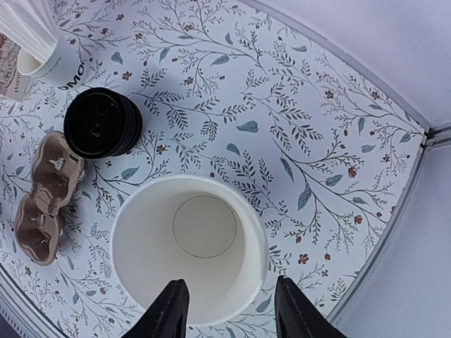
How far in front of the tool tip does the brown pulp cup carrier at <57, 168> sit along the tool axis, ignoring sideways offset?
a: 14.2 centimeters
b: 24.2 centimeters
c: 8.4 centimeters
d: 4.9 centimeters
b

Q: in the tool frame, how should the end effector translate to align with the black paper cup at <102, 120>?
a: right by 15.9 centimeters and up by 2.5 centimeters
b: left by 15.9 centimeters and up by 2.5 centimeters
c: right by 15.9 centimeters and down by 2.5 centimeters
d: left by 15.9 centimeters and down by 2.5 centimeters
b

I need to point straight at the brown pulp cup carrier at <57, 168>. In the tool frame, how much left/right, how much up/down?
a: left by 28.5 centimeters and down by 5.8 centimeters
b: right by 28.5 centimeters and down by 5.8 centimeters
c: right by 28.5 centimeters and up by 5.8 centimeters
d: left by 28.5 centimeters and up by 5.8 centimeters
a

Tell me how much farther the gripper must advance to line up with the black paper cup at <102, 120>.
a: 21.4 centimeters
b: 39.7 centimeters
a

